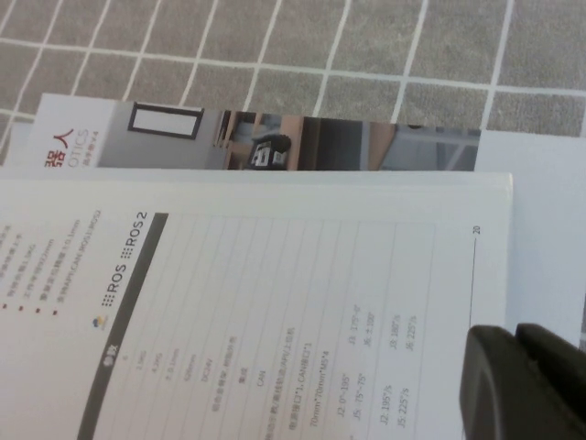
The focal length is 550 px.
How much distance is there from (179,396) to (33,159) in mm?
179

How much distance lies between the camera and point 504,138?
0.227 m

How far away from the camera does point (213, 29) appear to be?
0.309m

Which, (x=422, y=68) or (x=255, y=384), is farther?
(x=422, y=68)

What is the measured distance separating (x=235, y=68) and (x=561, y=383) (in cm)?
24.5

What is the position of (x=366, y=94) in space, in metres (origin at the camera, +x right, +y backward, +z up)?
(0.037, -0.264, 0.063)

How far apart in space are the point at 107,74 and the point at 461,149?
0.210 meters

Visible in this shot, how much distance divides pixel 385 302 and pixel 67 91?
0.790 ft

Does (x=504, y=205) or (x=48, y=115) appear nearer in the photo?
(x=504, y=205)

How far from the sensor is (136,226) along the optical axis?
25.5cm

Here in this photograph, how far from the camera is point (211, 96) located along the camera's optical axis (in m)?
0.297

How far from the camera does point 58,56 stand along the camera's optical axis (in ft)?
1.133

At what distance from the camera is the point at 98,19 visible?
1.125ft

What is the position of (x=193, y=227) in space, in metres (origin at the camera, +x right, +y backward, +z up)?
(-0.042, -0.244, 0.000)

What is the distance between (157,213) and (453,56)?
153 millimetres

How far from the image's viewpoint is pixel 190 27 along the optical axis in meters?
0.315

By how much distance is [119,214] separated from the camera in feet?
0.865

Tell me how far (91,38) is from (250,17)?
0.107m

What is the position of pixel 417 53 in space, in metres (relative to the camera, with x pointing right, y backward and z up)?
(0.060, -0.261, 0.082)

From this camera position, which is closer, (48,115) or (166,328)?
(166,328)

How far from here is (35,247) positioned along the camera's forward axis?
0.270 meters
